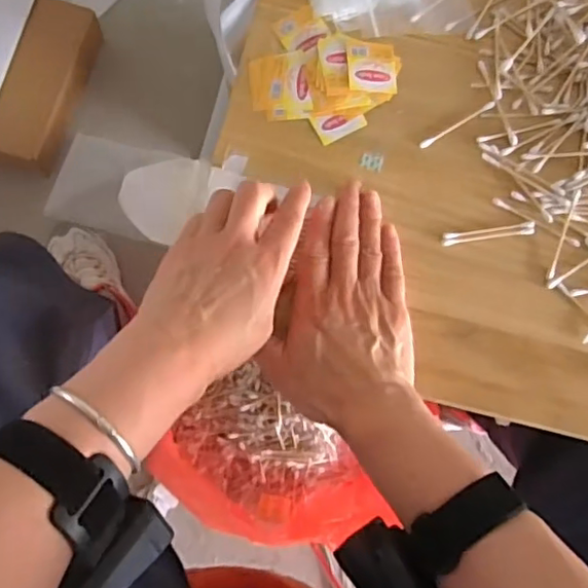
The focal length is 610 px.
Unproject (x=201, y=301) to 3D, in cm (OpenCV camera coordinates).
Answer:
(-5.4, 0.4, 35.6)

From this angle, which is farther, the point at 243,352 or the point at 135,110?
the point at 135,110

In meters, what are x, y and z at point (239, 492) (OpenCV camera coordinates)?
(-0.071, 0.249, 0.812)

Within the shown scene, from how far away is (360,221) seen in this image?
441mm

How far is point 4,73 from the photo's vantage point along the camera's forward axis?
0.916m

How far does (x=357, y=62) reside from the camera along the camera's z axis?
1.516ft

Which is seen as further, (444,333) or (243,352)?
(444,333)

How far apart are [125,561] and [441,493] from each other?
171 mm

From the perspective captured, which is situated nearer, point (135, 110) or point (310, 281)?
point (310, 281)

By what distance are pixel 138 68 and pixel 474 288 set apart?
0.765 m

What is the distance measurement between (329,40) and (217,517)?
1.808 ft

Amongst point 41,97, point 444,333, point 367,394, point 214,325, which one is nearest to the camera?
point 214,325

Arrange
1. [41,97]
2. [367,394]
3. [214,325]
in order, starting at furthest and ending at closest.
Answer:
[41,97] → [367,394] → [214,325]

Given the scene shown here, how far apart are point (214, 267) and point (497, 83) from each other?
28.6 cm

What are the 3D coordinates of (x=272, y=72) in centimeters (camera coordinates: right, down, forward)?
(-1.7, -17.3, 45.7)

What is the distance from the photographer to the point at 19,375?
49.5cm

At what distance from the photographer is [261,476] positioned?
2.554 ft

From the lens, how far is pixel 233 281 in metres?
0.363

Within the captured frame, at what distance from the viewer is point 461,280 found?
0.465m

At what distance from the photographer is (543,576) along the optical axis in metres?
0.318

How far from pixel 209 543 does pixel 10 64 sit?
0.796m

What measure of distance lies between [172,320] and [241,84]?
20.9 centimetres

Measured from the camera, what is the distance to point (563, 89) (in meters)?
0.489
